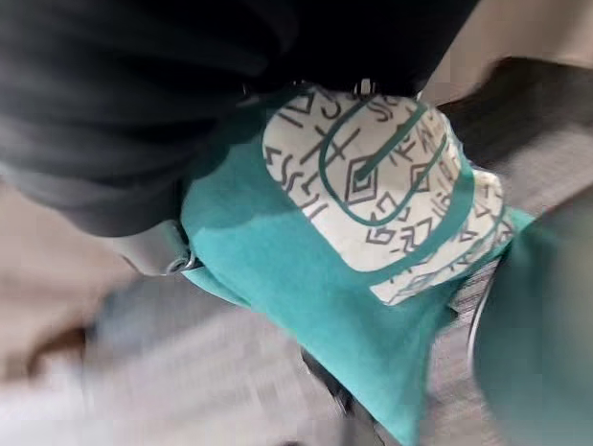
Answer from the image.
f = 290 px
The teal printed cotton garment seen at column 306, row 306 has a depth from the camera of 0.081 m.
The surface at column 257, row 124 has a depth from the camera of 0.077 m.
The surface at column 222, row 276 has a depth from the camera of 0.084 m.
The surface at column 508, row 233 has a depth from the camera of 0.104 m.
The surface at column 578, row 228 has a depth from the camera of 0.125 m.
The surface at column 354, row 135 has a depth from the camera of 0.085 m.
